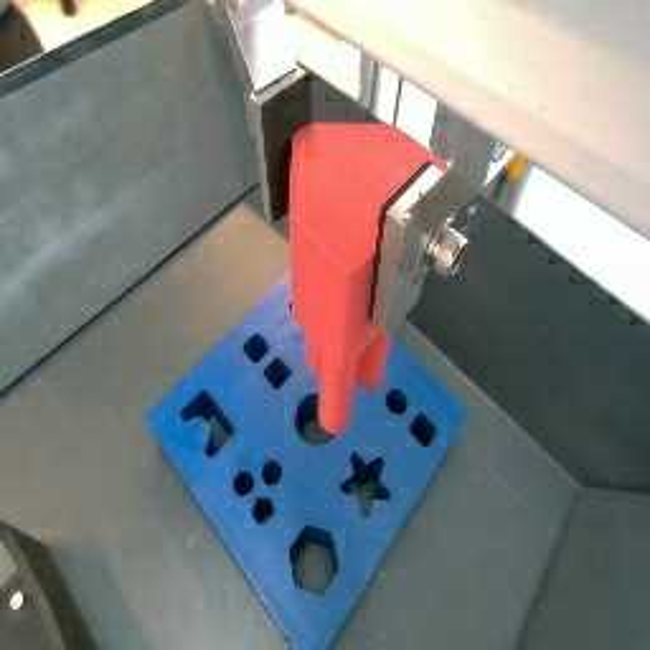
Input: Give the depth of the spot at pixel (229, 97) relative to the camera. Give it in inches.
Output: 22.8 inches.
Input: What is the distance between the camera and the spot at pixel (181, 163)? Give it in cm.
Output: 54.4 centimeters.
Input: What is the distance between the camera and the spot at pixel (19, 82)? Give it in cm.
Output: 44.8 centimeters.
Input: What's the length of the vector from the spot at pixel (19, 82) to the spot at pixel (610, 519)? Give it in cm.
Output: 71.8 centimeters.
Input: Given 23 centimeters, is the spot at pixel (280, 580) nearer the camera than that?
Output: Nope.
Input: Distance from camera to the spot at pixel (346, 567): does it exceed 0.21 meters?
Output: Yep.
